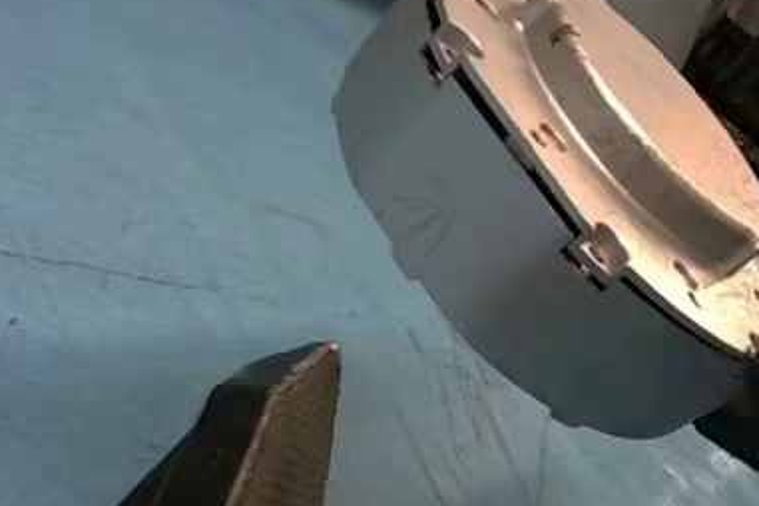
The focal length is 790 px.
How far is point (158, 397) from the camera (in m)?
0.18
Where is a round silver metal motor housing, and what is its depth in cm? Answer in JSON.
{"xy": [544, 174], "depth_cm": 9.3}
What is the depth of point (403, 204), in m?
0.10
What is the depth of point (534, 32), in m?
0.12
